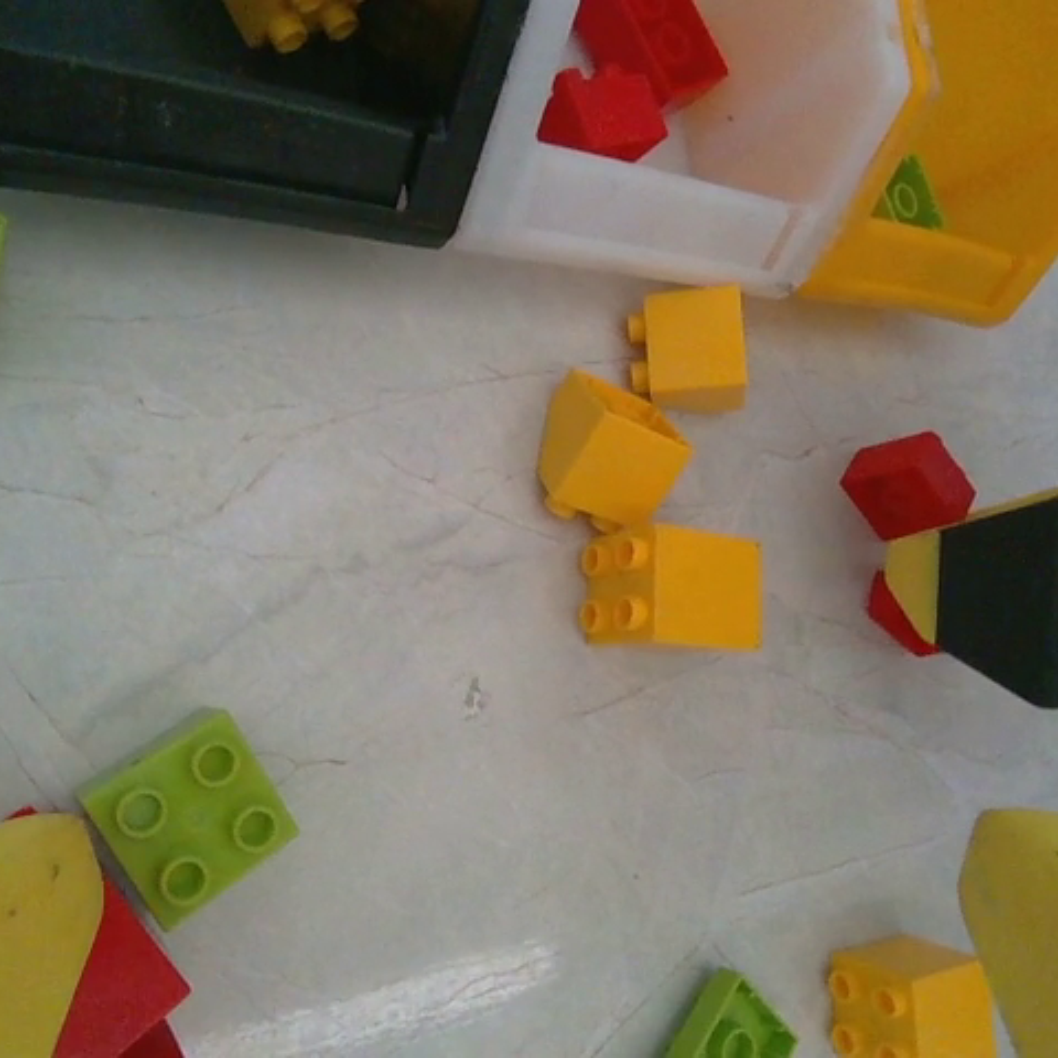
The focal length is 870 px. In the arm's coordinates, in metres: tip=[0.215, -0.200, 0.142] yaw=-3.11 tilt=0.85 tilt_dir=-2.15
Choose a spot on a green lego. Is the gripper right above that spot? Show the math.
Green lego: at (192, 812)
Spot straight below the gripper: (250, 790)
Error right in the picture ≈ -0.011 m
Error up in the picture ≈ -0.004 m
Picture right, in the arm's axes = (cos(yaw), sin(yaw)) = (cos(-3.11), sin(-3.11)) = (-1.000, -0.032)
Picture up, in the arm's axes = (-sin(yaw), cos(yaw)) = (0.032, -1.000)
Move = error right · picture right + error up · picture up = -0.011 · (-1.000, -0.032) + (-0.004) · (0.032, -1.000) = (0.011, 0.004) m
Goal = tip + move = (0.215, -0.200) + (0.011, 0.004) = (0.226, -0.196) m
Length of the move = √(0.011² + 0.004²) = 0.012 m
Lined up (within 0.02 m)? 0.012 < 0.02, so yes
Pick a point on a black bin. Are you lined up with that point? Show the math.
Black bin: at (159, 111)
Spot straight below the gripper: (250, 790)
Error right in the picture ≈ -0.033 m
Error up in the picture ≈ 0.132 m
Picture right, in the arm's axes = (cos(yaw), sin(yaw)) = (cos(-3.11), sin(-3.11)) = (-1.000, -0.032)
Picture up, in the arm's axes = (-sin(yaw), cos(yaw)) = (0.032, -1.000)
Move = error right · picture right + error up · picture up = -0.033 · (-1.000, -0.032) + 0.132 · (0.032, -1.000) = (0.037, -0.131) m
Goal = tip + move = (0.215, -0.200) + (0.037, -0.131) = (0.252, -0.331) m
Length of the move = √(0.037² + (-0.131)²) = 0.136 m
Lined up (within 0.02 m)? 0.136 ≥ 0.02, so no
